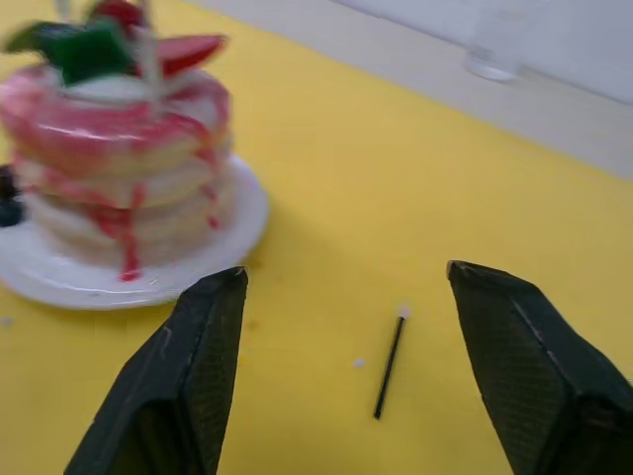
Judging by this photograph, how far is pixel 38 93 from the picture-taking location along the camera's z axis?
12.2 centimetres

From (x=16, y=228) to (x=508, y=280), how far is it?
18.4 cm

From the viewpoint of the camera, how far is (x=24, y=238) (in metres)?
0.154

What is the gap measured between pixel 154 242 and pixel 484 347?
120 mm

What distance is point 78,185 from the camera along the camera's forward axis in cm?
12.8

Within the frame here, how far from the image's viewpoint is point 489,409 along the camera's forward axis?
0.081 metres

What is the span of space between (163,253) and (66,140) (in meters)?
0.052

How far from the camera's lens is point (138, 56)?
0.394 feet

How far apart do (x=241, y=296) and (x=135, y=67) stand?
0.083m

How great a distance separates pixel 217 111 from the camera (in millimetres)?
143

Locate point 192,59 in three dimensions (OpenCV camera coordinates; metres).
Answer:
(-0.042, -0.060, 0.129)

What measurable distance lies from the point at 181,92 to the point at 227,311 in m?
0.089

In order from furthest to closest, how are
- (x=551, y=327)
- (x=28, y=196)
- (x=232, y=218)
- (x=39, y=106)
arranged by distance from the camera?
(x=232, y=218), (x=28, y=196), (x=39, y=106), (x=551, y=327)

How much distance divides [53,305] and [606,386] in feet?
0.562

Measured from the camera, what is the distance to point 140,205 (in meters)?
0.134

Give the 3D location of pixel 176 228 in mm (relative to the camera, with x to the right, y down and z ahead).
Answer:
(-54, -4, 149)

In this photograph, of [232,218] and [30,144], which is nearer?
[30,144]

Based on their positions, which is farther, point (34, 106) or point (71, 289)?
point (71, 289)

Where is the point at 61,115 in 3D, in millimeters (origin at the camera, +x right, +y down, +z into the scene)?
(-77, -38, 116)

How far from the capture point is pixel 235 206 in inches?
7.18

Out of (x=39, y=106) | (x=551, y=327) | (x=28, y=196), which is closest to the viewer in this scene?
(x=551, y=327)

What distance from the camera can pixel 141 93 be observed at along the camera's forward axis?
0.123 metres

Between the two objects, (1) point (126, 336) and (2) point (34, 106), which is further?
(1) point (126, 336)
